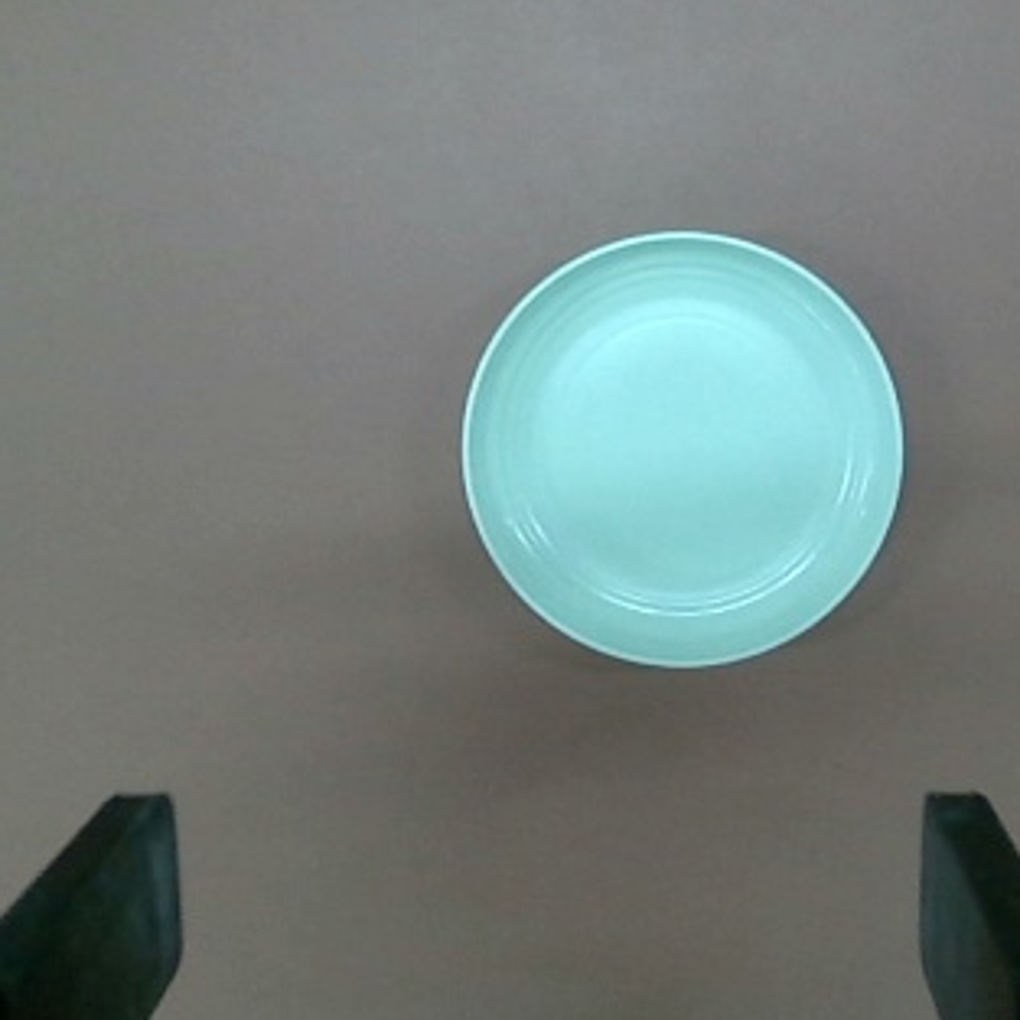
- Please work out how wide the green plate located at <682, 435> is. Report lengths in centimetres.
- 19.6 cm
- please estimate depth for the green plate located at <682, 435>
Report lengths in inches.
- 23.2 in
